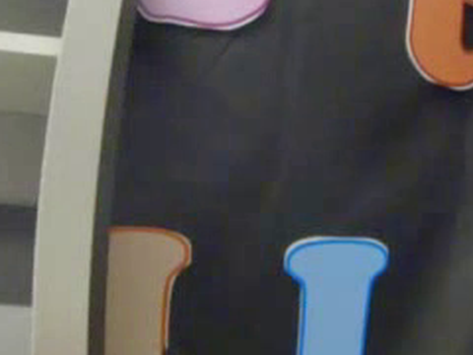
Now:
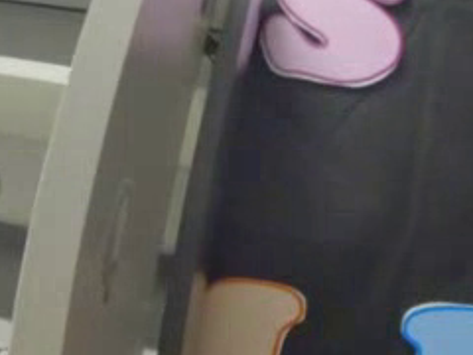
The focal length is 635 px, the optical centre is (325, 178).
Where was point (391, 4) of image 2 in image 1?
out of view
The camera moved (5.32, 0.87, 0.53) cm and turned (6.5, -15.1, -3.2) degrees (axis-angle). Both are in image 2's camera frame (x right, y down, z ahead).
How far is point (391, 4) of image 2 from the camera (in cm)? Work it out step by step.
In image 1: out of view, so can't triangulate
Estimated depth ≈ 86.9 cm
